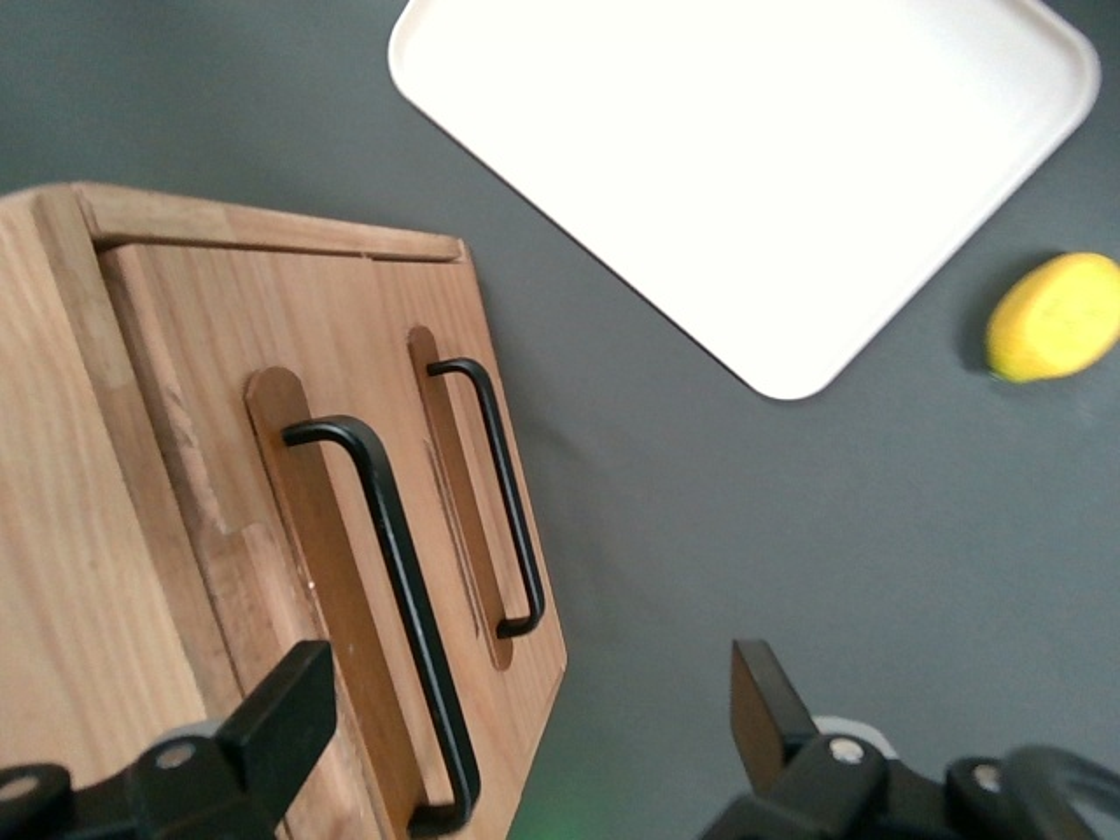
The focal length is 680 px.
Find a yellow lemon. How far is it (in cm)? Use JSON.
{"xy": [1056, 322], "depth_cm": 38.6}
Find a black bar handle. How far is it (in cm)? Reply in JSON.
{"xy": [352, 436], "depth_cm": 22.9}
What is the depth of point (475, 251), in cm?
49.0
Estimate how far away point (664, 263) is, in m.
0.460
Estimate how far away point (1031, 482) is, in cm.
44.5
